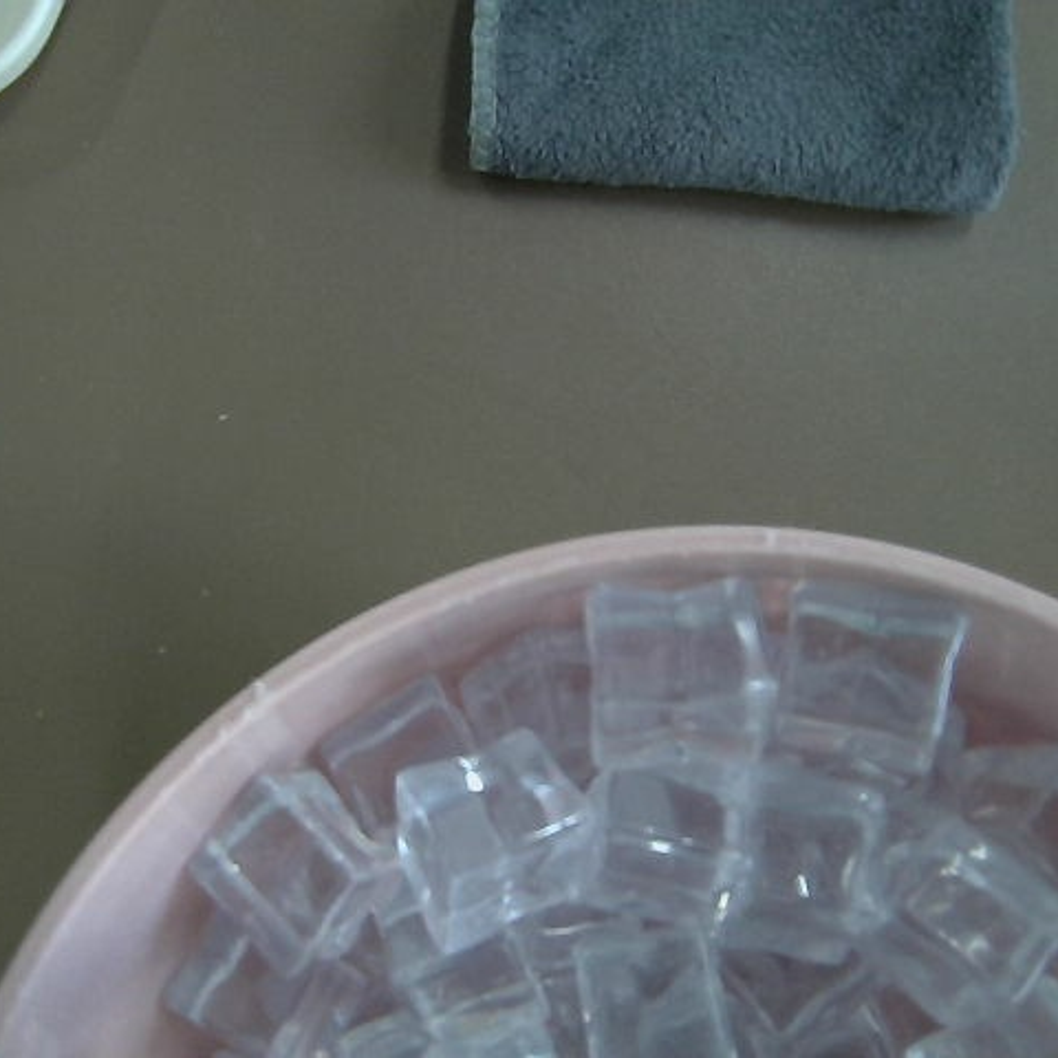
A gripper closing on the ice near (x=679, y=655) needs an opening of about 2.4 cm.
